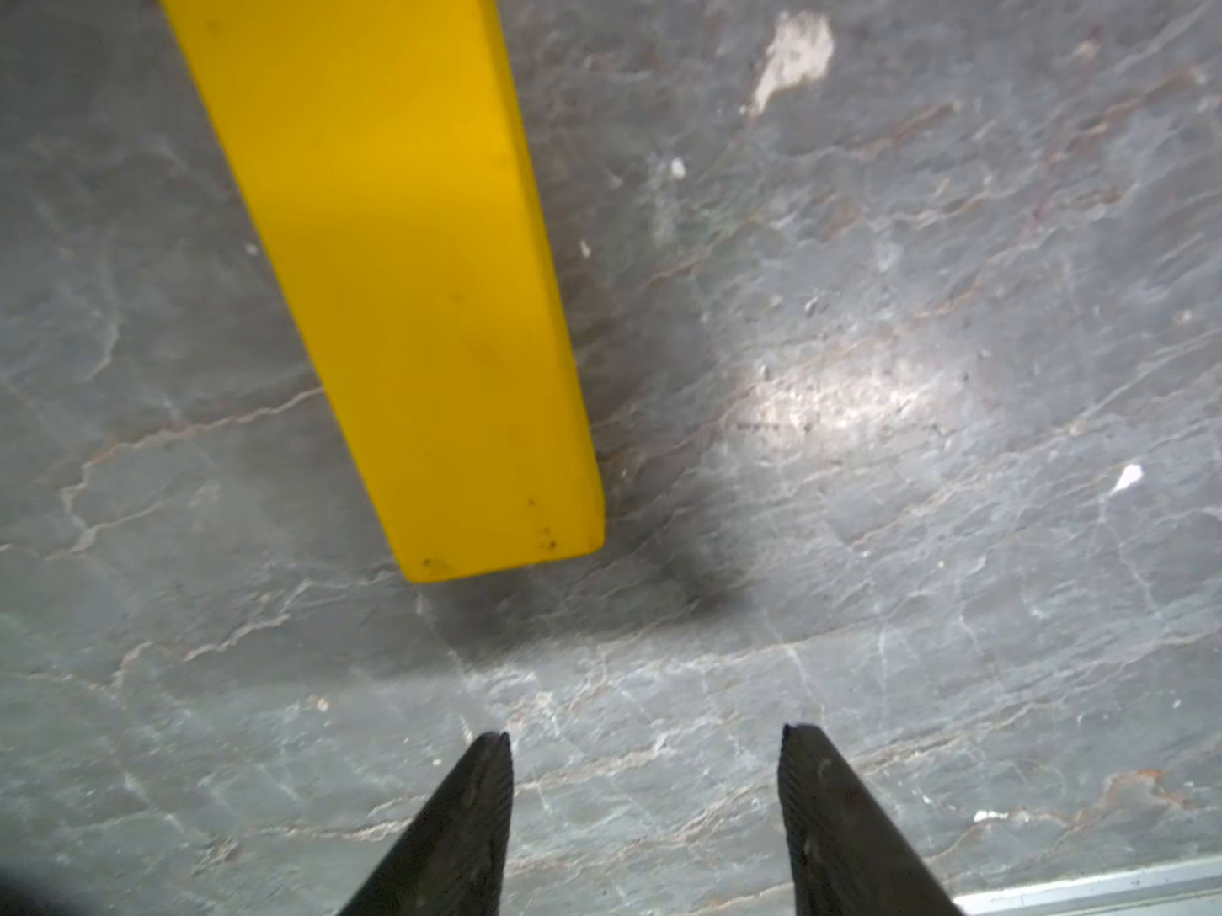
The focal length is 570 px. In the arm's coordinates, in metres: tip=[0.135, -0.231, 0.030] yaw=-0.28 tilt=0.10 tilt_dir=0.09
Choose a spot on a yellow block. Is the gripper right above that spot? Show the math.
Yellow block: pixel (349, 65)
Going straight down, the gripper lands at: (638, 675)
Gap right in the image ~ -0.029 m
Gap up in the image ~ 0.095 m
Image right, in the arm's axes = (cos(yaw), sin(yaw)) = (cos(-0.28), sin(-0.28)) = (0.961, -0.276)
Image up, in the arm's axes = (-sin(yaw), cos(yaw)) = (0.276, 0.961)
Move = gap right * image right + gap up * image up = -0.029 * (0.961, -0.276) + 0.095 * (0.276, 0.961) = (-0.002, 0.099) m
Target = tip + move = (0.135, -0.231) + (-0.002, 0.099) = (0.133, -0.132) m
Distance to move = sqrt((-0.002)**2 + 0.099**2) = 0.099 m
Lined up (within 0.02 m)? 0.099 >= 0.02, so no
